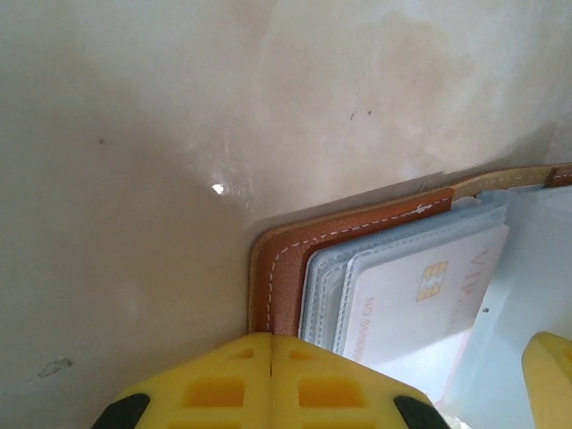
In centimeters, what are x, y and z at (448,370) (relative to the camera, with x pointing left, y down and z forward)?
(-5.7, 5.4, 14.0)

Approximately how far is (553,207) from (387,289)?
0.06 metres

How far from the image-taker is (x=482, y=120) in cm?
10.5

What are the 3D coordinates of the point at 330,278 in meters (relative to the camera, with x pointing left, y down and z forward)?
(-0.010, 0.014, 0.085)

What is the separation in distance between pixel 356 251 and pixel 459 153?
44 millimetres

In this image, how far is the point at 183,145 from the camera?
0.06 m

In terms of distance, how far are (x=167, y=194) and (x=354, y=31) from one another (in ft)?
0.14

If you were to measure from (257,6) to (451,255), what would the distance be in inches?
3.08

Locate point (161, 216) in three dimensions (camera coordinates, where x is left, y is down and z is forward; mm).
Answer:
(21, 0, 66)

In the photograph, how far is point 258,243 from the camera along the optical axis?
0.08 metres

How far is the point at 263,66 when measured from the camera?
0.06 m

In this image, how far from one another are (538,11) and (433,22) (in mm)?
37

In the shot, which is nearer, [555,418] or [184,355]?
[184,355]

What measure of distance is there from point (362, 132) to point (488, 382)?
0.367 ft

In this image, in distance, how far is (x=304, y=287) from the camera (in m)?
0.09

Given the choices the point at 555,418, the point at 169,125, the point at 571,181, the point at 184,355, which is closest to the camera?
the point at 169,125

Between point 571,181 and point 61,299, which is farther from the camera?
point 571,181

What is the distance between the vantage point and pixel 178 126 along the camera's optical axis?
6.1cm

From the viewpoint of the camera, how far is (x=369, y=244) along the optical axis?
0.09m

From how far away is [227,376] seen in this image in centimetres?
7.0

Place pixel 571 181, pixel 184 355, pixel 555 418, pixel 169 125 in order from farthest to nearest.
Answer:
pixel 571 181
pixel 555 418
pixel 184 355
pixel 169 125

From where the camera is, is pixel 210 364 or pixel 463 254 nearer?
pixel 210 364

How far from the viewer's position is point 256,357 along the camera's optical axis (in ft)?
0.25
